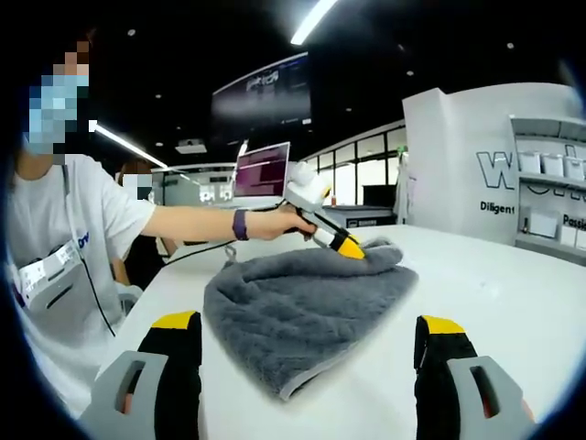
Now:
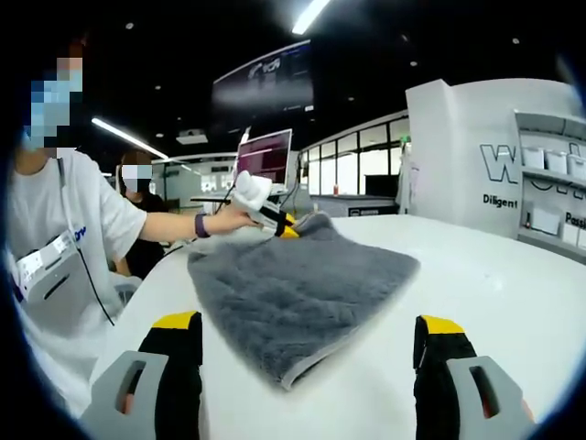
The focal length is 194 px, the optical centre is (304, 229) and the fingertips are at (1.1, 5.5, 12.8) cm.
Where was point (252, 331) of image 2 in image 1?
[252, 344]
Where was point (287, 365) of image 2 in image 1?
[286, 378]
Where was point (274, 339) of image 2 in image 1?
[273, 352]
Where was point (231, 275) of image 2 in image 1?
[233, 289]
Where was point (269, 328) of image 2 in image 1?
[269, 342]
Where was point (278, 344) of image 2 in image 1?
[278, 357]
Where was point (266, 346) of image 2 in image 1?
[266, 359]
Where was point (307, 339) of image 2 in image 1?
[305, 353]
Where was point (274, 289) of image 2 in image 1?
[274, 303]
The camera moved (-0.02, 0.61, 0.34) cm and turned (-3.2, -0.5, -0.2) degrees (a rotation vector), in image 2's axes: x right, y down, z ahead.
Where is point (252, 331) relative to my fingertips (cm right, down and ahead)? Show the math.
Match in image 1: (252, 344)
Lens distortion: too large to triangulate
Depth ~ 16.2 cm
Right of the camera ~ -5.0 cm
Down from the camera ~ 9.8 cm
Offset = (right, down, depth) - fingertips = (-5.0, 9.8, 16.2) - (1.1, 5.5, 12.8) = (-6.1, 4.3, 3.4) cm
Between the fingers? no
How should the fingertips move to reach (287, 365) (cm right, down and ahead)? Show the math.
Match in image 1: (286, 378)
Lens distortion: too large to triangulate
Depth ~ 12.1 cm
Right of the camera ~ -1.3 cm
Down from the camera ~ 10.4 cm
Offset = (right, down, depth) - fingertips = (-1.3, 10.4, 12.1) - (1.1, 5.5, 12.8) = (-2.4, 4.9, -0.7) cm
Between the fingers? no
